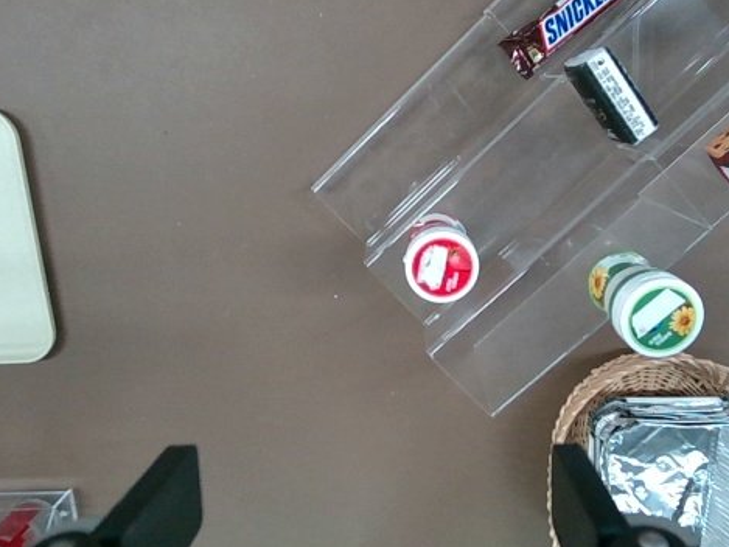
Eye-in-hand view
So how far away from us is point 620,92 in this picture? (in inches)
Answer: About 15.1in
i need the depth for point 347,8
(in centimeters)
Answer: About 53.8cm
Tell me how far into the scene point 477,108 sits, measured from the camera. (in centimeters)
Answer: About 55.7cm
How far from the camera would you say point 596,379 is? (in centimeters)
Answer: About 58.5cm
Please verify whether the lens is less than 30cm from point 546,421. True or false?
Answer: False
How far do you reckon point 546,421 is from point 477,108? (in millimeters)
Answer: About 333mm
